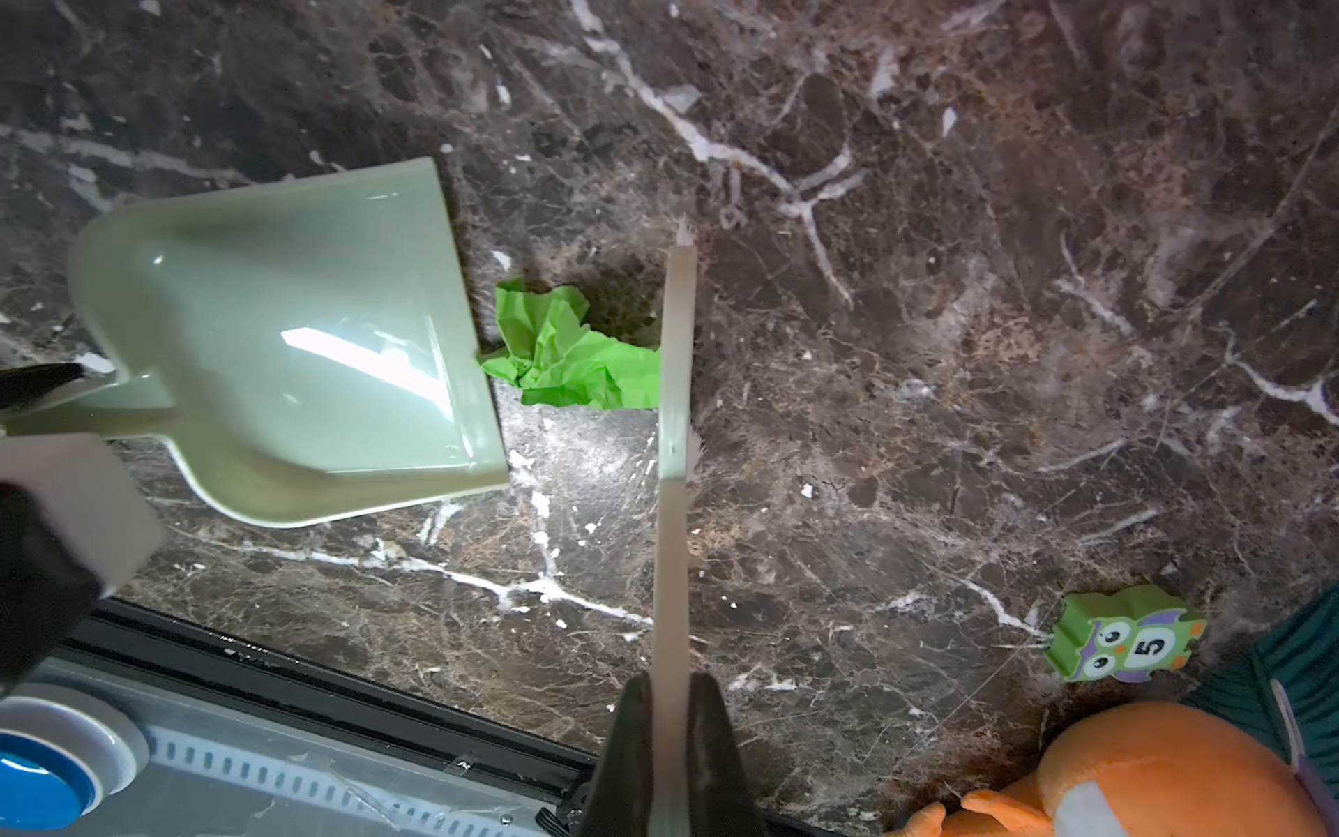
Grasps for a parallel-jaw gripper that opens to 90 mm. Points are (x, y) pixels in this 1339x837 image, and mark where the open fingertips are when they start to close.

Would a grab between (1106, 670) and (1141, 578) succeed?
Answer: No

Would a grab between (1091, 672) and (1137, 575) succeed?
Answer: No

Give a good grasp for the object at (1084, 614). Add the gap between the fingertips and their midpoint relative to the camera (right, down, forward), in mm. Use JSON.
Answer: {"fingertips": [[1048, 610], [1197, 603]], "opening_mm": 88, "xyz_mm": [269, 93, 275]}

